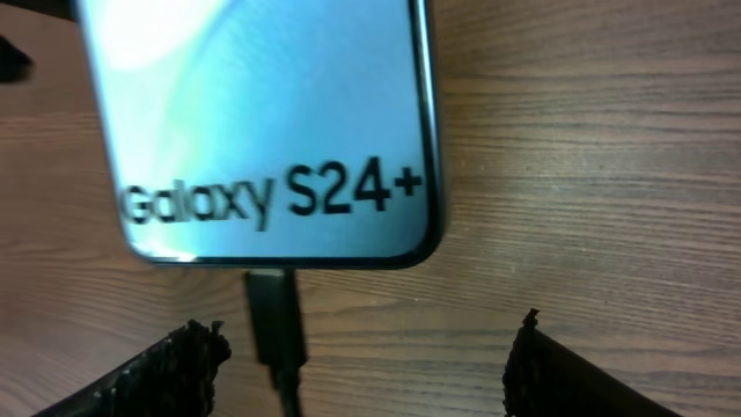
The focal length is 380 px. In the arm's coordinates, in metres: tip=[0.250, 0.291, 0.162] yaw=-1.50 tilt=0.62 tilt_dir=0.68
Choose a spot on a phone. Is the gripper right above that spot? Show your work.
Phone: pixel (266, 127)
Spot straight below the gripper: (464, 274)
Gap right in the image ≈ -0.004 m
Gap up in the image ≈ 0.046 m
Image right, in the arm's axes = (cos(yaw), sin(yaw)) = (cos(-1.50), sin(-1.50)) = (0.071, -0.997)
Image up, in the arm's axes = (-sin(yaw), cos(yaw)) = (0.997, 0.071)
Move = gap right × image right + gap up × image up = -0.004 × (0.071, -0.997) + 0.046 × (0.997, 0.071) = (0.046, 0.007) m
New position = tip + move = (0.250, 0.291) + (0.046, 0.007) = (0.296, 0.298) m
Distance to move = √(0.046² + 0.007²) = 0.047 m
Lined up (within 0.02 m)? 0.047 ≥ 0.02, so no
